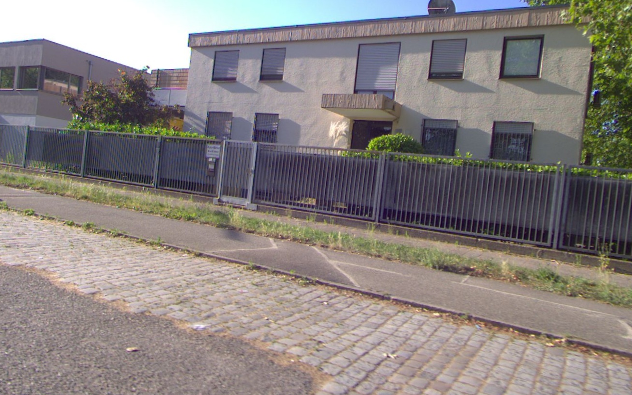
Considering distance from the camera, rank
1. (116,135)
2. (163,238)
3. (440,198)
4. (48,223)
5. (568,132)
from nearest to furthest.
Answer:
1. (163,238)
2. (48,223)
3. (440,198)
4. (568,132)
5. (116,135)

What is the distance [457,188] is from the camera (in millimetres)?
12131

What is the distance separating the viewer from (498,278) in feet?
26.0

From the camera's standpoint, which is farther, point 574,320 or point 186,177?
point 186,177

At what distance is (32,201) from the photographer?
11.4m

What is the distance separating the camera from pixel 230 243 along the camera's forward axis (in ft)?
27.8

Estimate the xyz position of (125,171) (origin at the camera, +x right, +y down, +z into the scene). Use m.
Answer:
(-7.16, -0.96, 17.61)

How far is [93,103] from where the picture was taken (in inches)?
863

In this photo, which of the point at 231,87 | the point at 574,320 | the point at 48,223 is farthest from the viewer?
the point at 231,87

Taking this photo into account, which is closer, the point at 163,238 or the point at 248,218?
the point at 163,238

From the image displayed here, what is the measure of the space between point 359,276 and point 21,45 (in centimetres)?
3165

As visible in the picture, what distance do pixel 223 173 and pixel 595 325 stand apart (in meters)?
11.7

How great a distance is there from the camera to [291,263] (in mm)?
7137

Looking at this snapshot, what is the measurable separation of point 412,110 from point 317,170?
560cm

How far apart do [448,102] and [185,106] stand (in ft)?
40.7

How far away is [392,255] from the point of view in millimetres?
8775

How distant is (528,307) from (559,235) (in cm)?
598

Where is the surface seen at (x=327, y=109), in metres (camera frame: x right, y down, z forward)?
(0.39, -3.05, 17.35)

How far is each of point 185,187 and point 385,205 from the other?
771cm

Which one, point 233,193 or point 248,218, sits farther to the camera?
point 233,193

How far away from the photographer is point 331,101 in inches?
669

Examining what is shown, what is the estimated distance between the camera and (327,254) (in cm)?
837

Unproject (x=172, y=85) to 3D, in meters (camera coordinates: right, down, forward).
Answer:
(-7.99, -5.99, 26.13)
